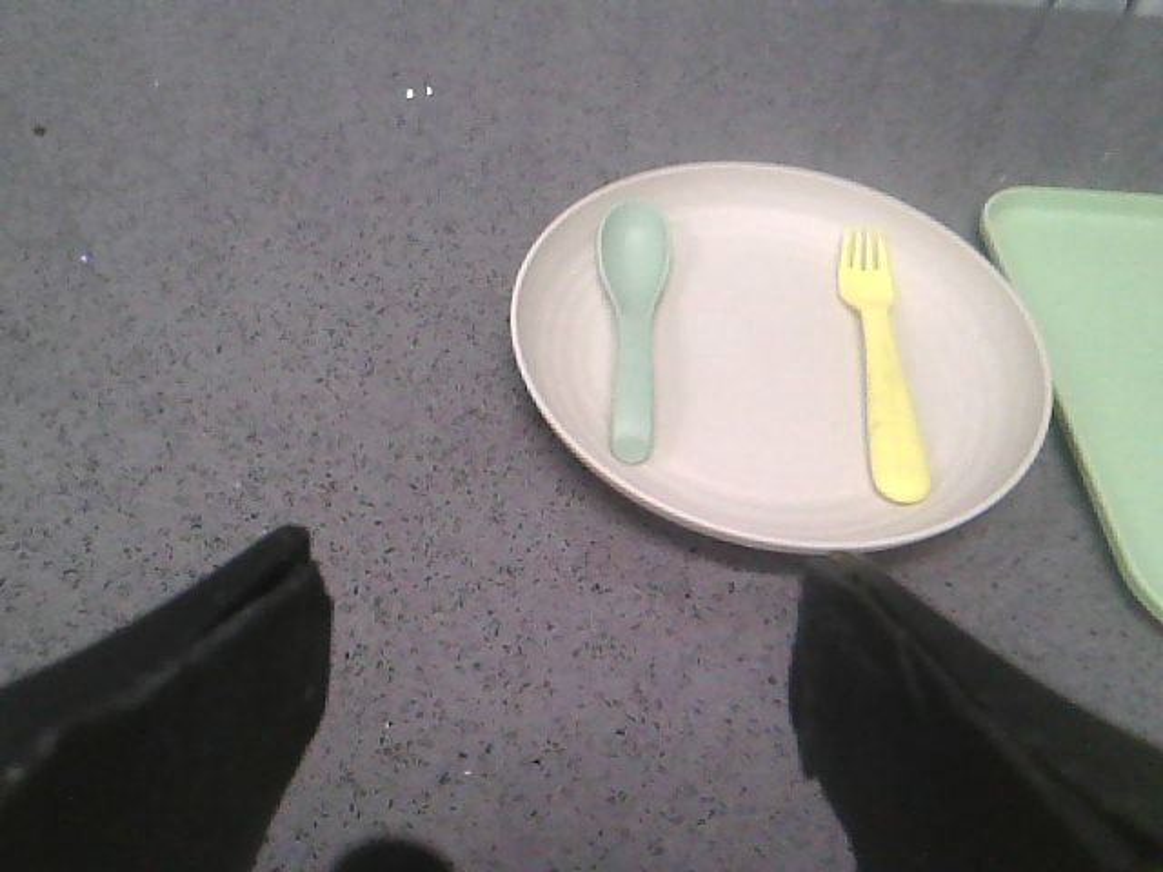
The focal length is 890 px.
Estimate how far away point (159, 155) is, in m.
0.478
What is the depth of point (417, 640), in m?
0.305
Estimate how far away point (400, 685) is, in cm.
29.5
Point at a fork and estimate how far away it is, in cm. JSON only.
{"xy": [898, 462], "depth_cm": 35.4}
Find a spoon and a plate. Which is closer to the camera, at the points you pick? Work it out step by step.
Spoon: at (631, 235), depth ~ 42.3 cm
Plate: at (756, 464), depth ~ 36.2 cm
Compare the depths: 36.2 < 42.3
Answer: plate
